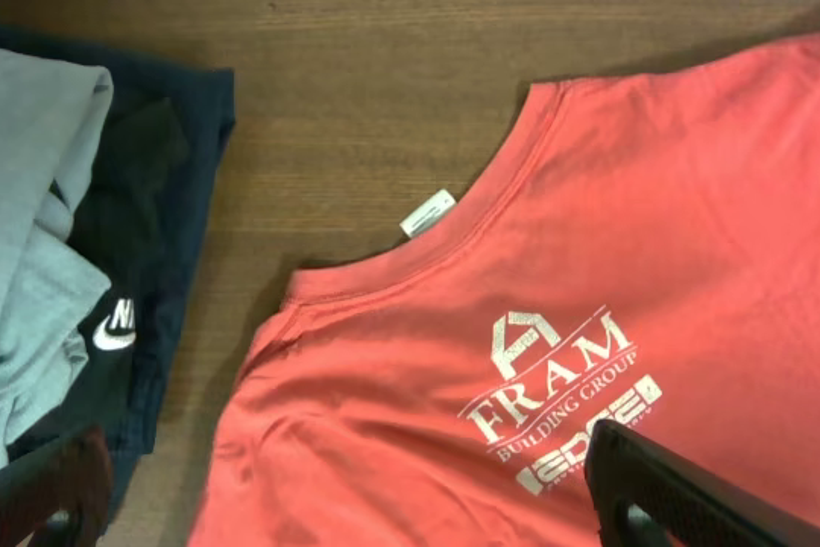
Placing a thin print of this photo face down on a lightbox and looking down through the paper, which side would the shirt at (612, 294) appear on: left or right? Left
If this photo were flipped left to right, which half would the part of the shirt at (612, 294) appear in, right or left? Left
